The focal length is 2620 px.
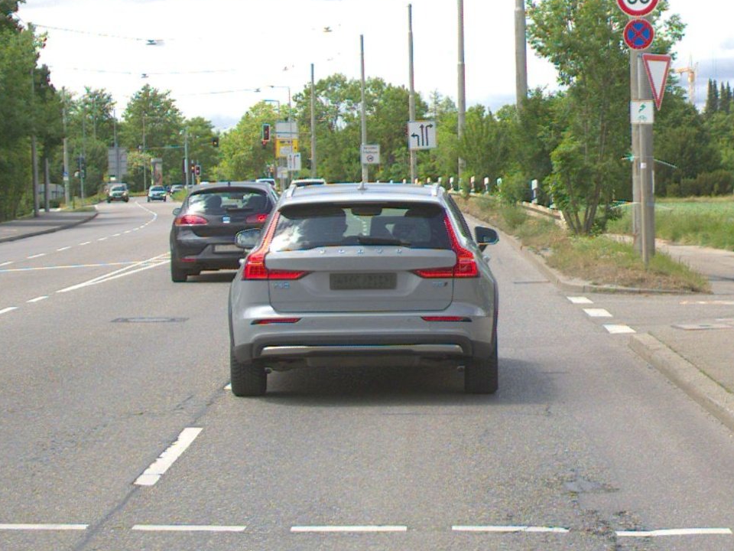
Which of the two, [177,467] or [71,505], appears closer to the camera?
[71,505]

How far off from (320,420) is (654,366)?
17.3 feet

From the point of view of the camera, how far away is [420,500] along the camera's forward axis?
1278 centimetres

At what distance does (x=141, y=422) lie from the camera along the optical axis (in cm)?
1694

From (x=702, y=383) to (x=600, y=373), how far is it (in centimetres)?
216

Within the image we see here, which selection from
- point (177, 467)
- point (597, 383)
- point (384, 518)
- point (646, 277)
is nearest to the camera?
point (384, 518)

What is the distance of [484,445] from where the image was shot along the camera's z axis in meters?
15.3

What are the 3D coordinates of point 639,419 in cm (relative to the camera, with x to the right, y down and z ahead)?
(177, 92, 1694)

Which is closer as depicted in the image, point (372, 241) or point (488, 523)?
point (488, 523)

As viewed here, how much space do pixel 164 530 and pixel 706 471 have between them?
11.6 feet

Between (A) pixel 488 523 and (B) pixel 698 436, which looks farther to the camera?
(B) pixel 698 436

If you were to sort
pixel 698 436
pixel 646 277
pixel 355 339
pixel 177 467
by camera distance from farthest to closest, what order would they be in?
pixel 646 277 > pixel 355 339 > pixel 698 436 > pixel 177 467

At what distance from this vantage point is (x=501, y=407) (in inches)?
692

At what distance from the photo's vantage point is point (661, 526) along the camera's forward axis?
11.9 meters

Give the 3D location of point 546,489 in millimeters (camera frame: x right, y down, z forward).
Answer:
(902, 1068, 13172)

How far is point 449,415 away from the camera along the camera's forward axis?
57.2ft

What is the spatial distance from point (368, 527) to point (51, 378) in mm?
9032

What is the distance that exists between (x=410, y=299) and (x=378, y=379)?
2.13ft

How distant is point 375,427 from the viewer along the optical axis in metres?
16.5

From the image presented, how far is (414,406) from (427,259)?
61.4 inches

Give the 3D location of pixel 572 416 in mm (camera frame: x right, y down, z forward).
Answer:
(1354, 922, 17247)

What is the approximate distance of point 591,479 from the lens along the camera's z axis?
45.1 feet

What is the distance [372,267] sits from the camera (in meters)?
16.8
